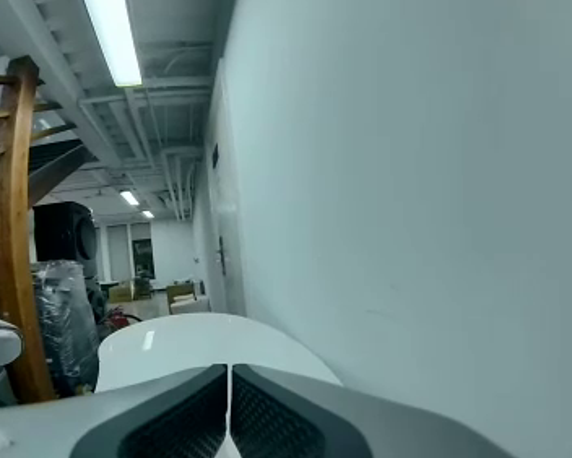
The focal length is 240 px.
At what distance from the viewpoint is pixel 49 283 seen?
3.547 feet

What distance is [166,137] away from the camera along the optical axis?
2.351 m

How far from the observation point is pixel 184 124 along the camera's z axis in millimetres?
2199

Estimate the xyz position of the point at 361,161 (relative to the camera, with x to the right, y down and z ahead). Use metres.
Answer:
(0.123, -0.108, 0.401)

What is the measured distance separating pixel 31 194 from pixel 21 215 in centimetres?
43.9

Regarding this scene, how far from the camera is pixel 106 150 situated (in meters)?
2.153

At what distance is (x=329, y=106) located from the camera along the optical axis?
456 millimetres

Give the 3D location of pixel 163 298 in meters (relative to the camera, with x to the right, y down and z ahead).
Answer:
(-2.121, 1.206, 3.854)

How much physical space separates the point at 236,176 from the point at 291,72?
26.68 inches

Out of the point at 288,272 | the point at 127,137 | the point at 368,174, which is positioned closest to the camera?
the point at 368,174

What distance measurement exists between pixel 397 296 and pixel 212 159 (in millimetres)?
1833

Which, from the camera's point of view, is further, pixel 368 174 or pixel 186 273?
pixel 186 273

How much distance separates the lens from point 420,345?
1.003 ft

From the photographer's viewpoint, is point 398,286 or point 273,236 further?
point 273,236

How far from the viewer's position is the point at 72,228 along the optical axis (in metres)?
1.780

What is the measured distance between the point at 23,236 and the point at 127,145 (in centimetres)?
205.1

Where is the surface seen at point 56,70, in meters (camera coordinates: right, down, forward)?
(-1.363, -1.063, 1.008)

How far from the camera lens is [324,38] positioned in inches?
16.79

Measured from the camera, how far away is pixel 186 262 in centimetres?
369.6

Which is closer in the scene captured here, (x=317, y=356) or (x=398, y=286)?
(x=398, y=286)

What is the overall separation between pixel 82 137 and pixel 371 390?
8.893ft

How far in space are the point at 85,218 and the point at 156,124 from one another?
4.031 feet

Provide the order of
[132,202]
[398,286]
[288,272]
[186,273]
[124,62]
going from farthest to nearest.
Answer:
1. [186,273]
2. [132,202]
3. [124,62]
4. [288,272]
5. [398,286]
